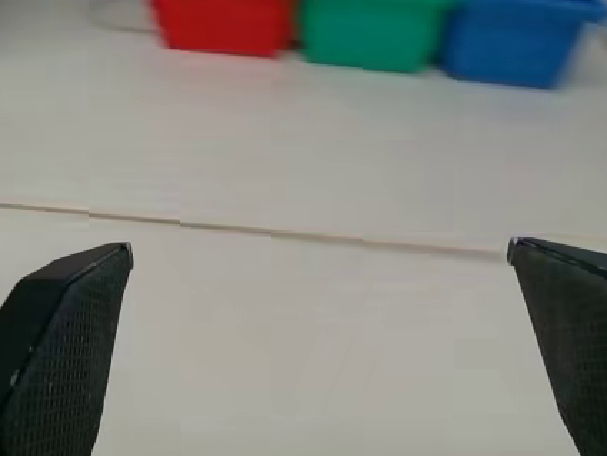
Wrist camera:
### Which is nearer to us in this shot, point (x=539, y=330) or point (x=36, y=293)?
Point (x=36, y=293)

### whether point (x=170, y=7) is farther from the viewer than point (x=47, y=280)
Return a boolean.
True

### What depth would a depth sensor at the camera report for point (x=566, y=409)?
8.8cm

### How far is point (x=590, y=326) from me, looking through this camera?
8.1cm

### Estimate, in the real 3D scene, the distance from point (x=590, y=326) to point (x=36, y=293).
7.6cm

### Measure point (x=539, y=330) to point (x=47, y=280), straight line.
7.8cm

